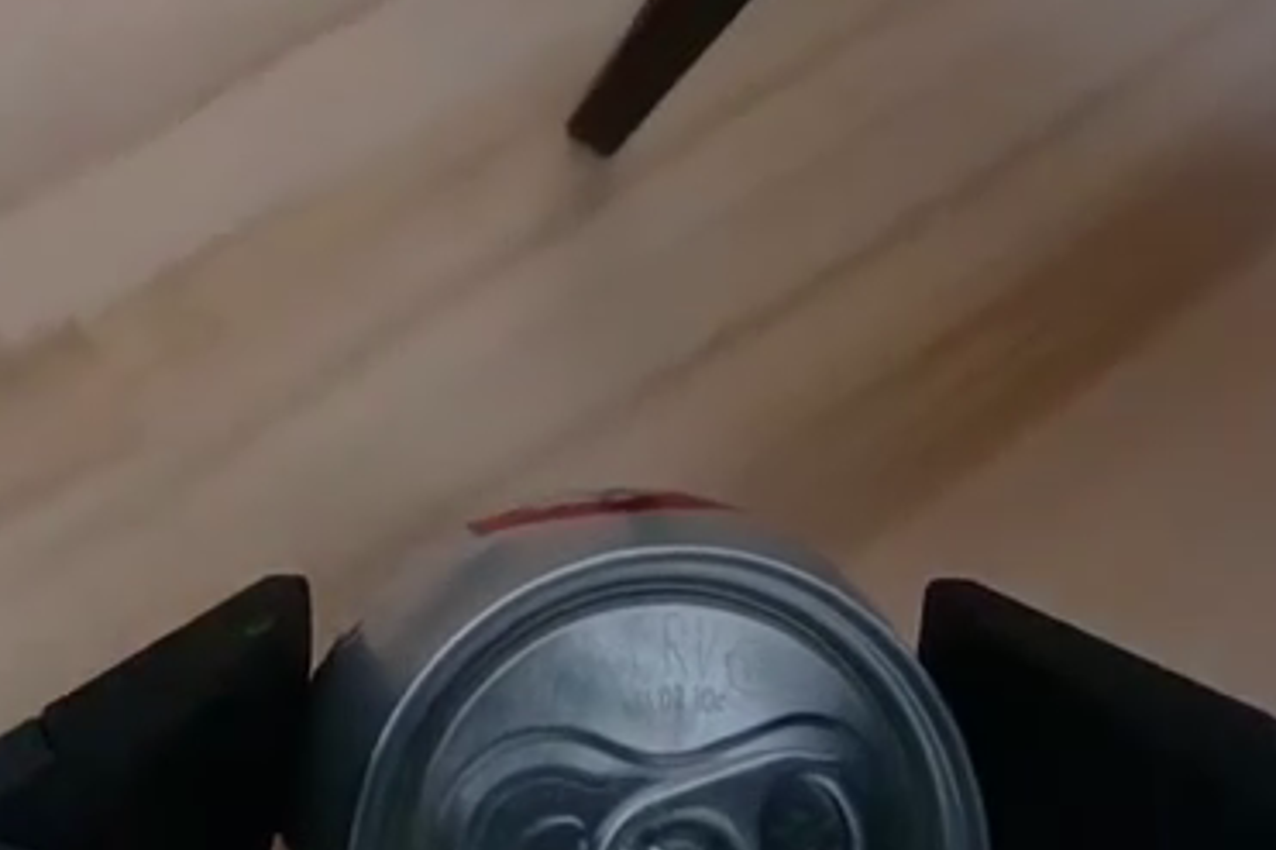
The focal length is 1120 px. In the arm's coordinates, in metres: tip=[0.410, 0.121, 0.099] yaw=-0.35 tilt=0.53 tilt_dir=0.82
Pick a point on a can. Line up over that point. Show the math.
Can: pixel (641, 796)
Where the gripper would land: (619, 638)
Error right in the picture ≈ -0.004 m
Error up in the picture ≈ -0.011 m
Picture right, in the arm's axes = (cos(yaw), sin(yaw)) = (cos(-0.35), sin(-0.35)) = (0.939, -0.343)
Picture up, in the arm's axes = (-sin(yaw), cos(yaw)) = (0.343, 0.939)
Move = error right × picture right + error up × picture up = -0.004 × (0.939, -0.343) + (-0.011) × (0.343, 0.939) = (-0.008, -0.009) m
New position = tip + move = (0.410, 0.121) + (-0.008, -0.009) = (0.402, 0.112) m
Length of the move = √((-0.008)² + (-0.009)²) = 0.012 m
Lined up to begin with (within 0.02 m)? 0.012 < 0.02, so yes
